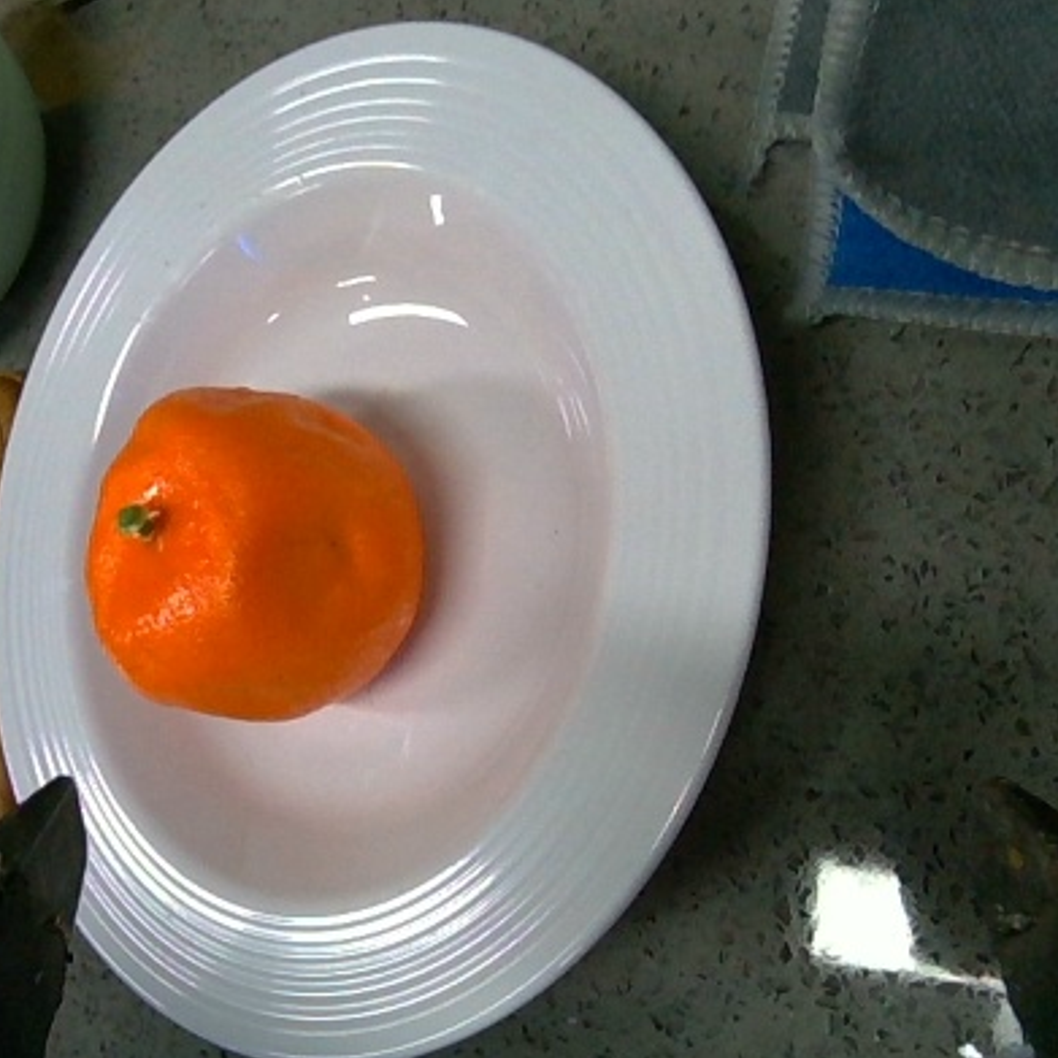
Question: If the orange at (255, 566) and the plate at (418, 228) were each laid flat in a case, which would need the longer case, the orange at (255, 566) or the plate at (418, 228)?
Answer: the plate

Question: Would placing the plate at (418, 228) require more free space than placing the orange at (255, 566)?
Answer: yes

